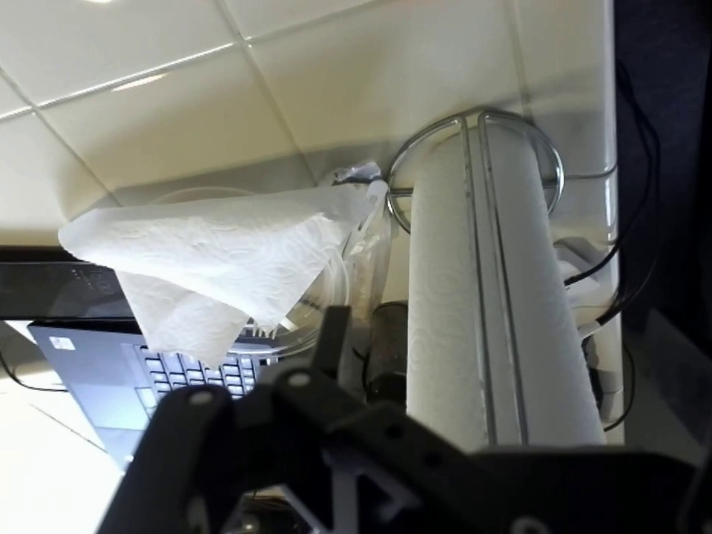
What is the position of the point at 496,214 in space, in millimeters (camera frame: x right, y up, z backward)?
(77, 28, -291)

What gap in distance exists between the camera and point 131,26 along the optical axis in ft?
1.072

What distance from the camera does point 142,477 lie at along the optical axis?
0.292 ft

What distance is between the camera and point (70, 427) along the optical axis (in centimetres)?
71.4

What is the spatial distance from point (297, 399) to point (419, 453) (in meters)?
0.033

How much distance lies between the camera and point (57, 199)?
43.0 centimetres

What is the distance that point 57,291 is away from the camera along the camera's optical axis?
0.488m

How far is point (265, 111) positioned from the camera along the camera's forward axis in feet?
1.183

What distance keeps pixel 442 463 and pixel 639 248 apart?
84.7 cm

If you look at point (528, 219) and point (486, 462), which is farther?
point (528, 219)

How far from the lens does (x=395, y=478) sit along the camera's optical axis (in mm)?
81

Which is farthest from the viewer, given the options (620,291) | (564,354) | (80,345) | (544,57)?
(80,345)

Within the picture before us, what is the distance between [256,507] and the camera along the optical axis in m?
0.853

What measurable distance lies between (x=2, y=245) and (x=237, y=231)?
0.235m

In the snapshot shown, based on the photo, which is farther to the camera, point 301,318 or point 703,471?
point 301,318

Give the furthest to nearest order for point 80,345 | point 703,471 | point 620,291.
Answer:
point 80,345
point 620,291
point 703,471

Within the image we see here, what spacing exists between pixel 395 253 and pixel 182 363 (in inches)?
9.94

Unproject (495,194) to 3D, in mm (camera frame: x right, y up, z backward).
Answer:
(79, 41, -303)

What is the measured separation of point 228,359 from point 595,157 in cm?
37.5

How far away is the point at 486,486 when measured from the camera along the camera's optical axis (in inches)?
2.95

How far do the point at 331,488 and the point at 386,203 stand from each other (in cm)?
31.5

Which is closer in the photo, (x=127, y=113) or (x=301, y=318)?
(x=127, y=113)

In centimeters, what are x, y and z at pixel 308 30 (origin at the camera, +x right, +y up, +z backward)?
(-2.7, 13.7, -31.8)
